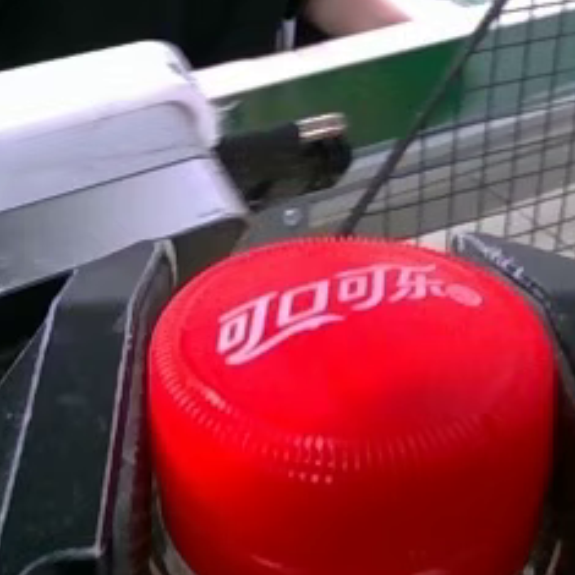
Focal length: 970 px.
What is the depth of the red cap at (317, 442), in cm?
6.8
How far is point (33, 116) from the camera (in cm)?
12.2
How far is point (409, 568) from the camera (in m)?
0.06
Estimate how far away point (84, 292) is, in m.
0.08
